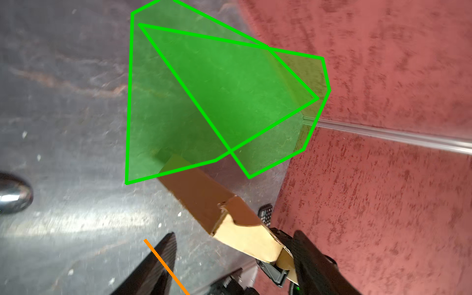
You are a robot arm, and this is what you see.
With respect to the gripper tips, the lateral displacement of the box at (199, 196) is 0.05m to the left.
